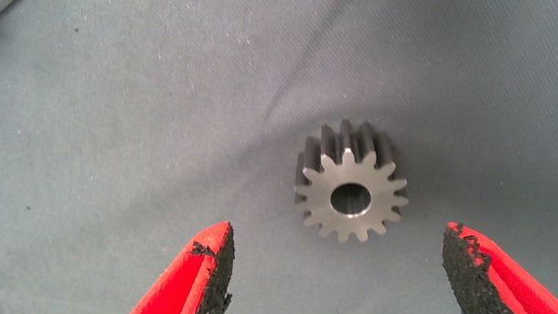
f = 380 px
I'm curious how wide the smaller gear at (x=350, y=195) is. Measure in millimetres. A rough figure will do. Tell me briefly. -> 40 millimeters
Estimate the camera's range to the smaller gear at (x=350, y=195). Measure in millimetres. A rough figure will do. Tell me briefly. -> Around 147 millimeters.
